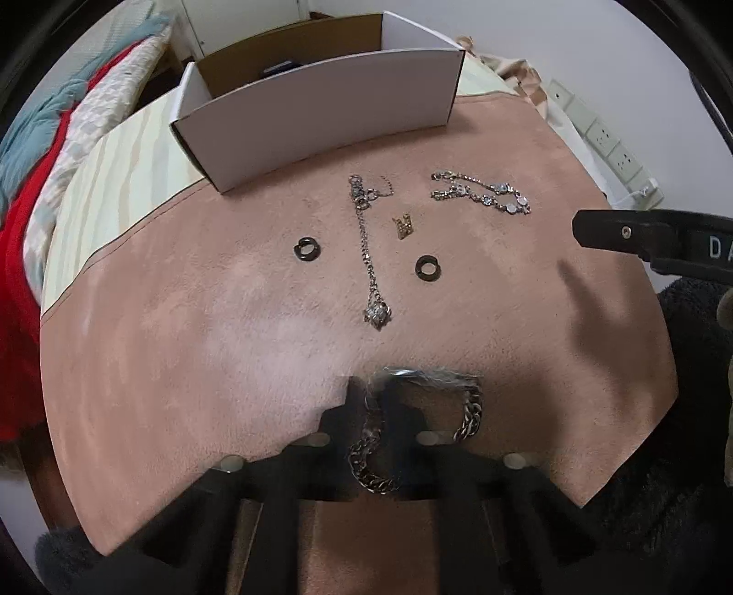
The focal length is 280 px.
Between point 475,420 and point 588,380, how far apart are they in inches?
3.20

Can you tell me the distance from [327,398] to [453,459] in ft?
0.245

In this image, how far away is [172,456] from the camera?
11.9 centimetres

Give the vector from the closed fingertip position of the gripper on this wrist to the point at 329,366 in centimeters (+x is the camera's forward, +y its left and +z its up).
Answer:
(0.3, 1.9, 0.8)

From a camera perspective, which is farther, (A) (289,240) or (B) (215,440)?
(A) (289,240)

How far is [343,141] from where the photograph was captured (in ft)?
0.560

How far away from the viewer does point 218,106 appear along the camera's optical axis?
10.5 cm

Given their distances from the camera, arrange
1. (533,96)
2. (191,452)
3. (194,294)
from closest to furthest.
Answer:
(191,452), (194,294), (533,96)

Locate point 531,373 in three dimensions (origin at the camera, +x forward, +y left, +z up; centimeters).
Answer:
(13.0, -8.8, -3.4)

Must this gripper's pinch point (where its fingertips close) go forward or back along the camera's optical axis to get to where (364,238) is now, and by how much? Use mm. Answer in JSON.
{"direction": "forward", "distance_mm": 22}

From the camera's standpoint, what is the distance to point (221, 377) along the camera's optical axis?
133 millimetres

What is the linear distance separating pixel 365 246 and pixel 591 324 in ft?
0.492

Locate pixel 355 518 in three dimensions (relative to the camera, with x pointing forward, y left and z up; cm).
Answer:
(11.2, 0.7, -10.4)

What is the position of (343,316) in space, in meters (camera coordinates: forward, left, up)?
(0.141, 0.013, -0.003)

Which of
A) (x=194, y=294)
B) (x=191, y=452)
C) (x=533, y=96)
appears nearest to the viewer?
(x=191, y=452)

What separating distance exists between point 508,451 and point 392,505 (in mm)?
65

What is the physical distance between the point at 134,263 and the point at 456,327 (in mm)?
226

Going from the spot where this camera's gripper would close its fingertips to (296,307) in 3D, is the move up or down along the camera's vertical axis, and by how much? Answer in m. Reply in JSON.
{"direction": "up", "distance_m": 0.036}

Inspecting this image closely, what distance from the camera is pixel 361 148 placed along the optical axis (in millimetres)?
173

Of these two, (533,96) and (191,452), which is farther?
(533,96)

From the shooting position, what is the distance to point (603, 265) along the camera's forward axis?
14.8 centimetres

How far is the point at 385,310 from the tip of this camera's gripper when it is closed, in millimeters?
38

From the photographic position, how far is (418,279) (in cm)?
14.5

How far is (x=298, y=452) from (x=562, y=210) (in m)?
0.216

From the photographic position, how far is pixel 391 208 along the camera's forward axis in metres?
0.158

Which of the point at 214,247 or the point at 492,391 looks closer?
the point at 492,391

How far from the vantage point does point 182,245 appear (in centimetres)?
15.5
